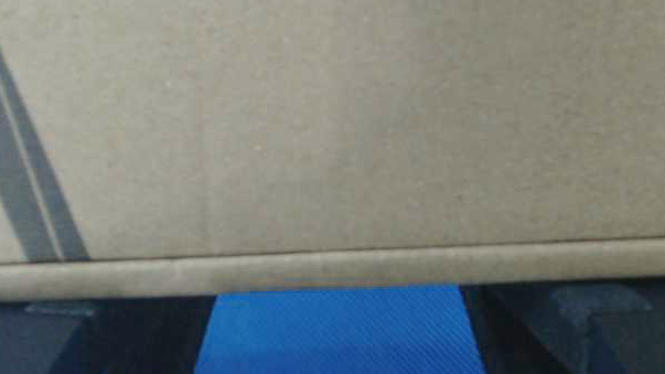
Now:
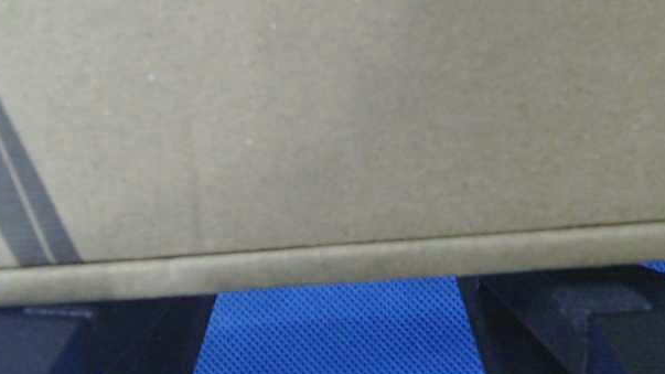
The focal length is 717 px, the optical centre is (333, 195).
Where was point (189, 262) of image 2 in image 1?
moved
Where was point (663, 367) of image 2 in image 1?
on the gripper
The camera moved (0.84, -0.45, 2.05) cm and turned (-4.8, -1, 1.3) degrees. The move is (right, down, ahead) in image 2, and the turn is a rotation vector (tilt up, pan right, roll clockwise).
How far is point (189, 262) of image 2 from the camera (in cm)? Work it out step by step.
Same point in image 1: it moved, so can't triangulate
Depth ≈ 9.3 cm
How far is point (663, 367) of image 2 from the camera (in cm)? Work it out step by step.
Same point in image 1: it moves with the camera, so can't triangulate
Depth ≈ 8.1 cm
